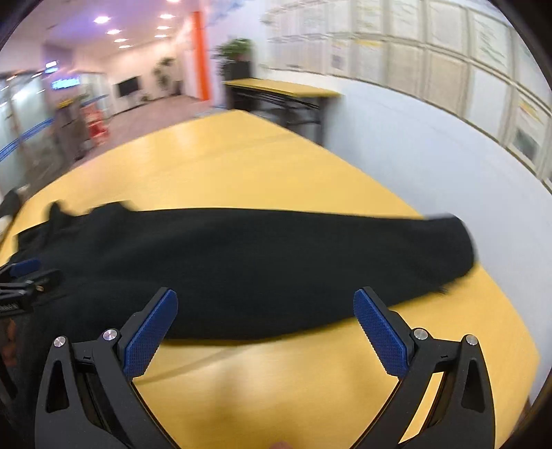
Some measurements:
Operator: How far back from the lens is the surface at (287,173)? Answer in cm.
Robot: 39.7 centimeters.
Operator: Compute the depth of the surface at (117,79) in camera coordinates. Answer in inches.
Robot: 147.9 inches.
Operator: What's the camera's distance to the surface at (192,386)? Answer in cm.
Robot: 14.5 centimeters.
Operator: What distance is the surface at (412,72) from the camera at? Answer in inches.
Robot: 28.3 inches.
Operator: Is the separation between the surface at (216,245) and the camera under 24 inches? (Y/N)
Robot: Y.
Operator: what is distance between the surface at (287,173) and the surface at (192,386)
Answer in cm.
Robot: 36.9 centimeters.
